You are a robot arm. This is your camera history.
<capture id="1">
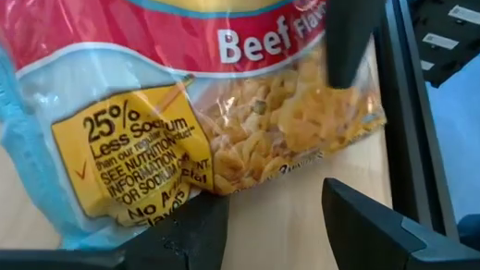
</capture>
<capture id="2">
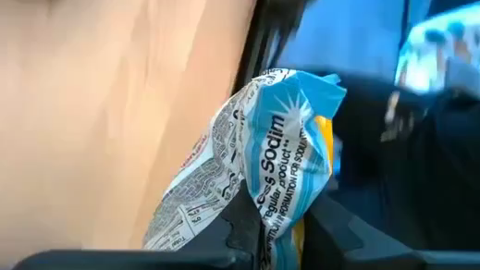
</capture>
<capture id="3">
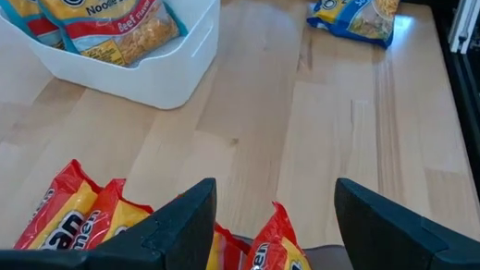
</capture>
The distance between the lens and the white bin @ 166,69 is 28.1 centimeters.
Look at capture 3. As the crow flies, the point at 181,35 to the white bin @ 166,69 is 13.4 centimeters.
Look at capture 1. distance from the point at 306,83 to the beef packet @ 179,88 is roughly 4.2 centimeters
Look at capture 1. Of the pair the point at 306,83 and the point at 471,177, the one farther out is the point at 471,177.
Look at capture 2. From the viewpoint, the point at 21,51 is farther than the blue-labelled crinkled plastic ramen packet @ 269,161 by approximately 10.6 centimeters.
